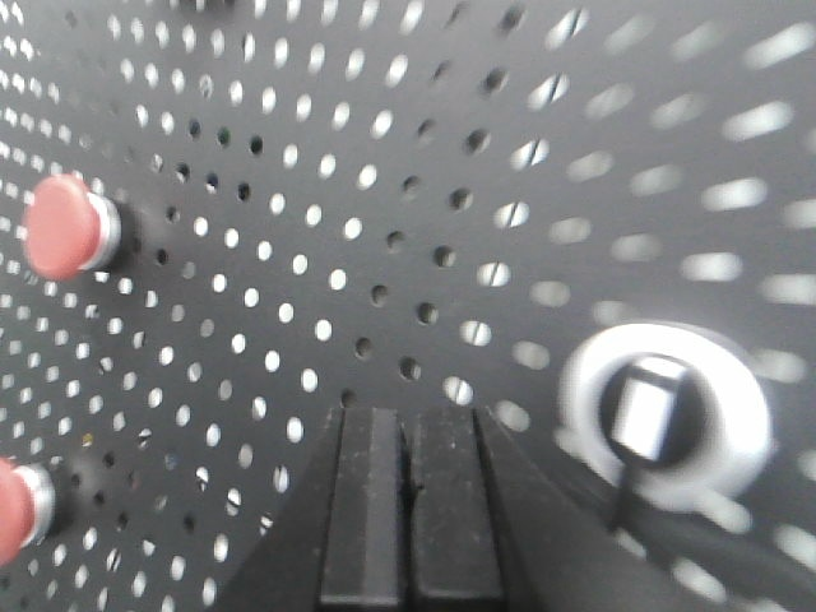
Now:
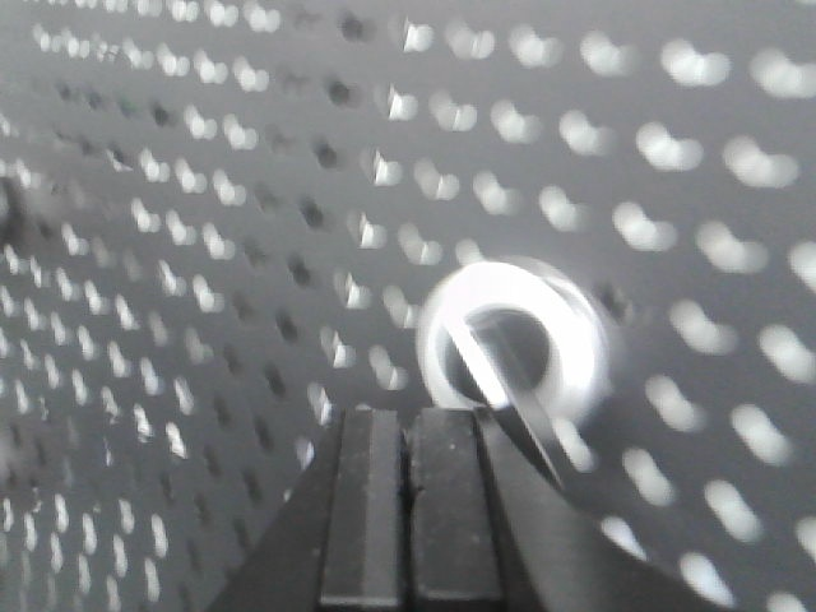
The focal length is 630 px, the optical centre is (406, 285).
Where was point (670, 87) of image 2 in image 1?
out of view
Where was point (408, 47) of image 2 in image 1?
[551, 103]
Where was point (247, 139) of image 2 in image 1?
[375, 183]
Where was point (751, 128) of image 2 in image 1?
out of view
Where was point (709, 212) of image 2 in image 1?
out of view
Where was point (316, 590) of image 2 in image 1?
on the gripper
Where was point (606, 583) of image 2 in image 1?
on the gripper
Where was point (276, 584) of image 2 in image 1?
on the gripper
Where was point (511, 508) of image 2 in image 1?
on the gripper
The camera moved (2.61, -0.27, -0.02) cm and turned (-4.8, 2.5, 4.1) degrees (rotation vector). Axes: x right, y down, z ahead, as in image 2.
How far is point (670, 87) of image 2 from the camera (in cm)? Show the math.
Same point in image 1: out of view, so can't triangulate
Depth ~ 13.5 cm
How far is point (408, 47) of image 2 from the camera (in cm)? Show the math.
Same point in image 1: (551, 103)
Lens distortion: small
With the camera's turn undone = (551, 103) rotated by (4.8, -2.5, -4.1) degrees = (511, 37)
Disparity in x = 511 - 408 = 103 px
Pixels from centre = 511 - 406 = 105 px
Depth = (focal length * move right - pixels from centre * move ahead) / disparity = (630 * 2.61 - 105 * (-0.02)) / 103 = (1644.3 - (-2.1)) / 103 = 1646.4 / 103 = 16.0 cm
